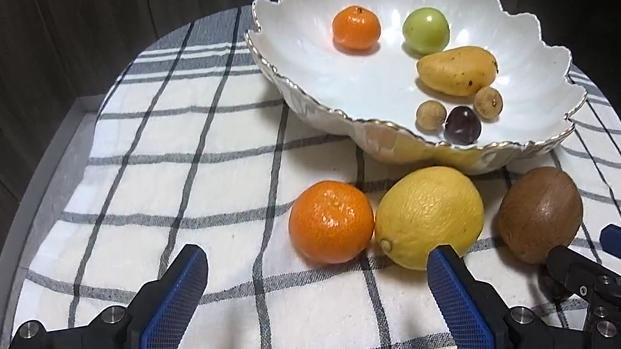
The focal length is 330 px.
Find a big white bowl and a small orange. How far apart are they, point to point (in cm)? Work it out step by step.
Big white bowl: pixel (391, 87), depth ≈ 27.8 cm
Small orange: pixel (356, 28), depth ≈ 29.1 cm
Offset across the image ≈ 6.6 cm
Depth offset = 29.1 − 27.8 = 1.3 cm
Straight-line distance = √(offset across the image² + depth offset²) = √(6.6² + 1.3²) = 6.7 cm
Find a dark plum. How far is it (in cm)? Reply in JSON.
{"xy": [463, 124], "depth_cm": 22.2}
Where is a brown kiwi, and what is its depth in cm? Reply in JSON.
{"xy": [541, 214], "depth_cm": 15.5}
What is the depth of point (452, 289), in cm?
9.2
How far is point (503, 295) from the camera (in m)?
0.16
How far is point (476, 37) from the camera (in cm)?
31.5
